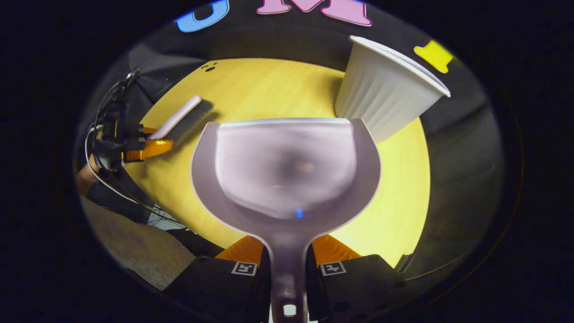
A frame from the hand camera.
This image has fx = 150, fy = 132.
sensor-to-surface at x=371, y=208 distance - 273mm.
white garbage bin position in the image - x=381, y=98
